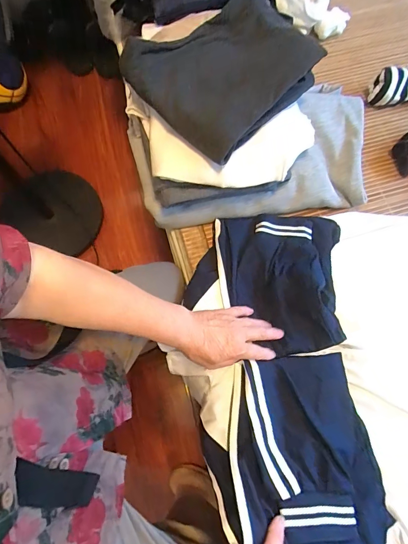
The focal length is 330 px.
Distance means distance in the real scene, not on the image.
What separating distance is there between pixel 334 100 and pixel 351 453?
1.914ft

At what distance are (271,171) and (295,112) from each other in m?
0.106

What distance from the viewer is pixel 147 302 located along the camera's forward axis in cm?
40.1

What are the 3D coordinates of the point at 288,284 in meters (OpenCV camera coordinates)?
(0.136, 0.018, 0.536)

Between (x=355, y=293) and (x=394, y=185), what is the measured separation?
0.253 meters

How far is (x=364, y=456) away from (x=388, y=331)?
188mm

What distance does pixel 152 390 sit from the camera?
3.195 feet

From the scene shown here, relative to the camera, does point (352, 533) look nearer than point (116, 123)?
Yes

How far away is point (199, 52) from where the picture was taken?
18.15 inches

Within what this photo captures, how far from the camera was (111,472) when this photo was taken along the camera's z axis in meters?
0.440

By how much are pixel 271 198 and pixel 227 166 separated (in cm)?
14.2

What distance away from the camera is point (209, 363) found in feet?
1.505

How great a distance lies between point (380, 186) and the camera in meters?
0.650

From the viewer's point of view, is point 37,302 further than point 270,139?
No

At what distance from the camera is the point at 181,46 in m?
0.462

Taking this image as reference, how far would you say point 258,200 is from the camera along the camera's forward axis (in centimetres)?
58.2

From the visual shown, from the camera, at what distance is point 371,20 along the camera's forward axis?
0.776 meters

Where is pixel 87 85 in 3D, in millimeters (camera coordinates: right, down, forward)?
(-466, -747, 1262)

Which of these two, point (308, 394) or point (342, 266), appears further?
point (342, 266)

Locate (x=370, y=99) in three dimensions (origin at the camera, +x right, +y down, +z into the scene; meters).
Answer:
(0.346, -0.362, 0.679)

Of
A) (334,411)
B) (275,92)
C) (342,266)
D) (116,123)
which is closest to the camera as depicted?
(275,92)

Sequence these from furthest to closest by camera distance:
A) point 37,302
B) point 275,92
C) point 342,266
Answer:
point 342,266 > point 275,92 > point 37,302

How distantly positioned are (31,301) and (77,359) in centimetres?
16.0
